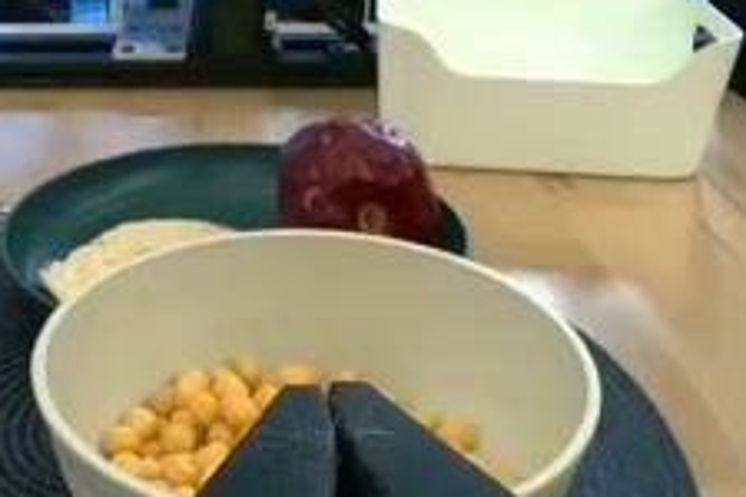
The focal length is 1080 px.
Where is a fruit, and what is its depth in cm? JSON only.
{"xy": [353, 177], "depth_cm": 42.4}
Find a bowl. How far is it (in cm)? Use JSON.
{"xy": [336, 303], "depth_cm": 35.8}
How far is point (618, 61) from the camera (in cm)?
67.7
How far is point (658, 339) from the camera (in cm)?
44.0
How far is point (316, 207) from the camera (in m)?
0.431
